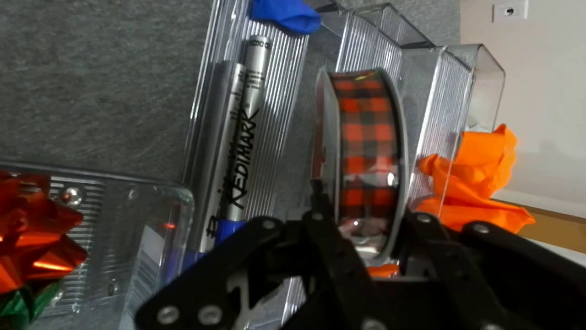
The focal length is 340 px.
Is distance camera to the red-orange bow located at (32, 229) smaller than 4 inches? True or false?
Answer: False.
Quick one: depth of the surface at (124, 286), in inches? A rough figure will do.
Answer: 8 inches.
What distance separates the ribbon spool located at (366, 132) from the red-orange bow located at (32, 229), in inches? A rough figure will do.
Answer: 5 inches.
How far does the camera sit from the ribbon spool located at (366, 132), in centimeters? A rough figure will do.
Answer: 14 centimeters.
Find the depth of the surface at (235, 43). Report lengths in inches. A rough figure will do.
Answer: 9 inches.
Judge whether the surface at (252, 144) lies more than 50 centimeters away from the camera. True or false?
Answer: False.
